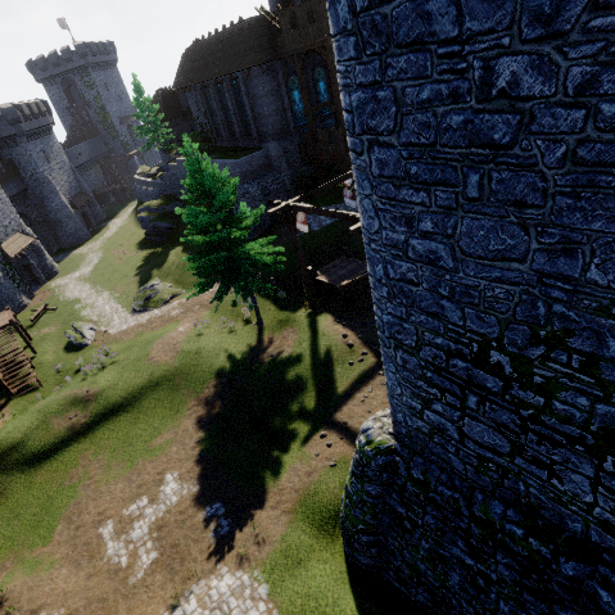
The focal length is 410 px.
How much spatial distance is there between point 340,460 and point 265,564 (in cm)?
459

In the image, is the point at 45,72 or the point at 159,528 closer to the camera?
the point at 159,528

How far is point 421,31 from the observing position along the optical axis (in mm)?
4707

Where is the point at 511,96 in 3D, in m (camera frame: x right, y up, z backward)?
(2.00, 2.05, -4.31)

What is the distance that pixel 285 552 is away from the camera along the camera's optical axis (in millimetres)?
13103

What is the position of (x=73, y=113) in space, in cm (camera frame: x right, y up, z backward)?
(-4064, 3336, -7175)

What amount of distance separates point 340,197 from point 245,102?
12.0 meters

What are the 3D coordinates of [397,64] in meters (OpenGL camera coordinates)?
(1.04, 2.84, -5.11)

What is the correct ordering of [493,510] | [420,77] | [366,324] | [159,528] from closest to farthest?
[420,77] → [493,510] → [159,528] → [366,324]

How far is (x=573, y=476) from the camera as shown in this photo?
595 cm

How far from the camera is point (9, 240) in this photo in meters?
41.4

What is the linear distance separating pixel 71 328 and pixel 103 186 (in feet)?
144

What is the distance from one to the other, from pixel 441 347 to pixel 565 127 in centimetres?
363

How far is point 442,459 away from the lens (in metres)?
8.44

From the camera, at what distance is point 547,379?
5.52 metres

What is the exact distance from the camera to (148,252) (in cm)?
4591

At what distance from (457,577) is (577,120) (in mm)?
9087

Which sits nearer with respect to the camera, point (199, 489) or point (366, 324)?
point (199, 489)

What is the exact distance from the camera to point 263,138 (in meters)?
38.2

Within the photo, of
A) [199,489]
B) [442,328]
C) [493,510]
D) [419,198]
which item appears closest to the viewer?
[419,198]

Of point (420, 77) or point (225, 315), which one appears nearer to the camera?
point (420, 77)

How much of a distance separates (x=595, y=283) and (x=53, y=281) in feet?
169

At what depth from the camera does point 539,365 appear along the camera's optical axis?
551 centimetres
